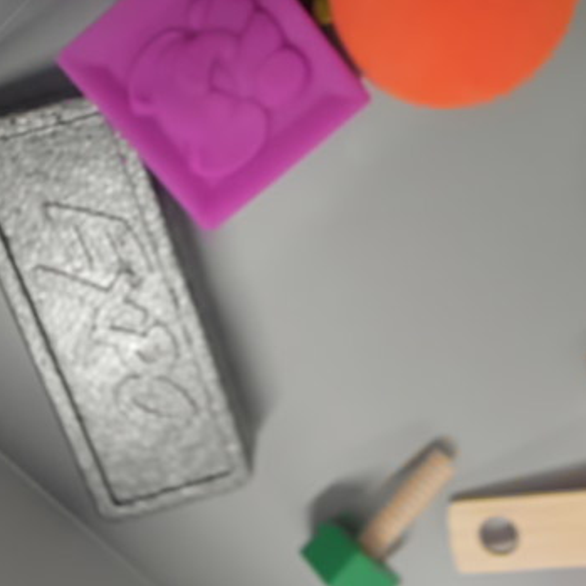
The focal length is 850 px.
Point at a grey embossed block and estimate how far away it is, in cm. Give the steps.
Position in the image: (61, 198)
Endpoints: (23, 112), (189, 500)
Size in the image = sqrt((189 - 23)^2 + (500 - 112)^2) = 422 px
Physical size: about 12.1 cm
Distance from the camera = focal length * physical size / size in the image = 850 * 12.1 / 422 = 24.4 cm
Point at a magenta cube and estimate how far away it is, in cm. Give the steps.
Position in the image: (214, 73)
Endpoints: (132, 145), (298, 3)
Size in the image = sqrt((298 - 132)^2 + (145 - 3)^2) = 218 px
Physical size: about 5.1 cm
Distance from the camera = focal length * physical size / size in the image = 850 * 5.1 / 218 = 19.9 cm
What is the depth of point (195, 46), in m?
0.193
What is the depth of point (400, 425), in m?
0.284
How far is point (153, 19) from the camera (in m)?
0.194
